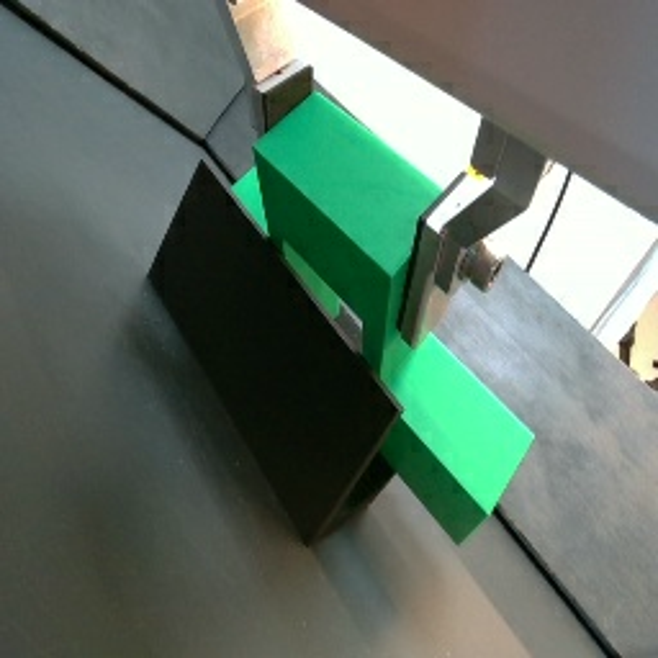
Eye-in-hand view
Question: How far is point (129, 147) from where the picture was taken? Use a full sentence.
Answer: From where the picture was taken, point (129, 147) is about 11.8 inches away.

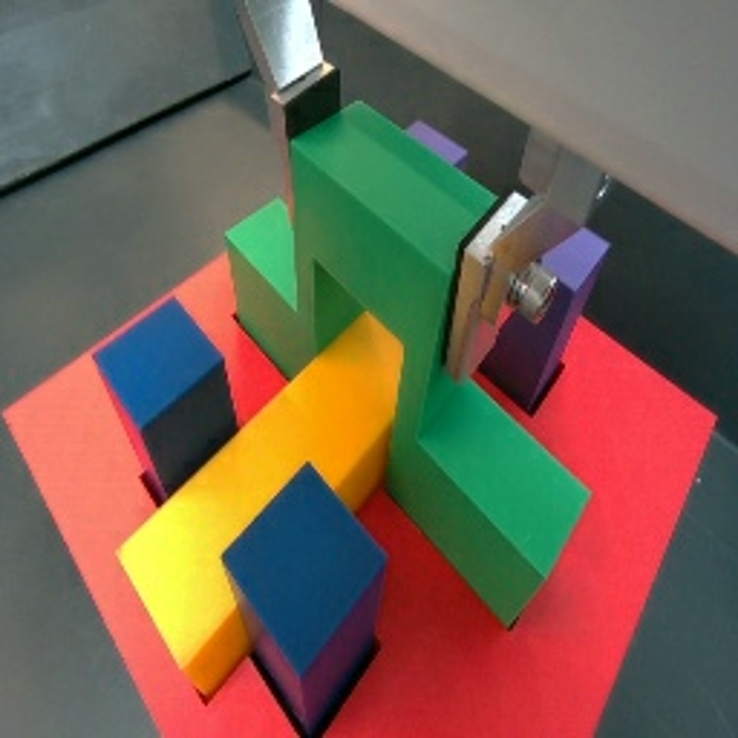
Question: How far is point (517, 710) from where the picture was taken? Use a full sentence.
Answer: From where the picture was taken, point (517, 710) is about 5.7 inches away.

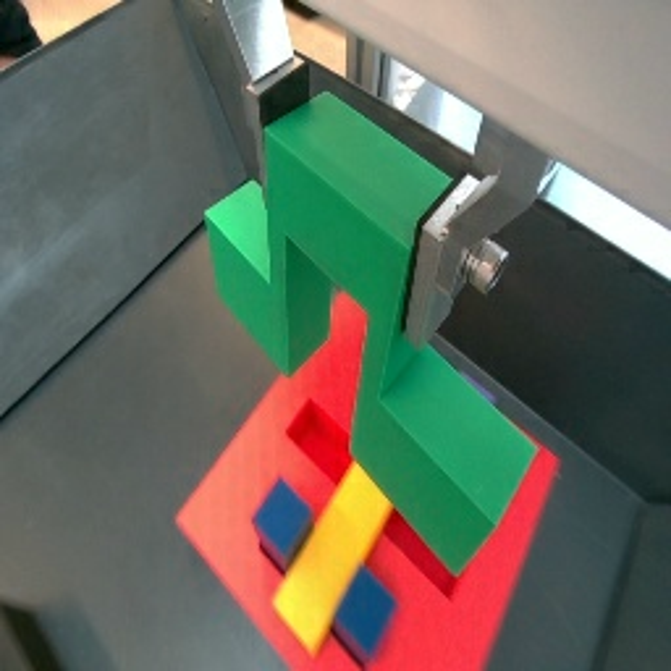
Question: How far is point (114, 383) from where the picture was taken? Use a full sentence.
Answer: From where the picture was taken, point (114, 383) is about 17.2 inches away.

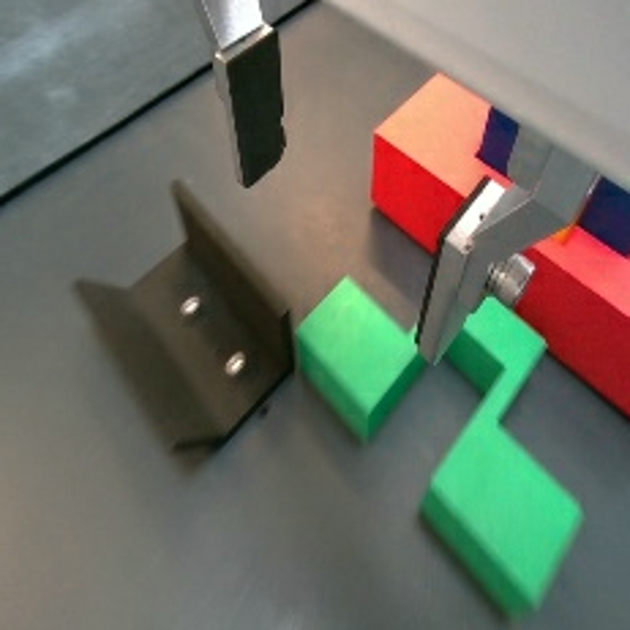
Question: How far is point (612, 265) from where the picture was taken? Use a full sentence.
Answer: From where the picture was taken, point (612, 265) is about 9.4 inches away.

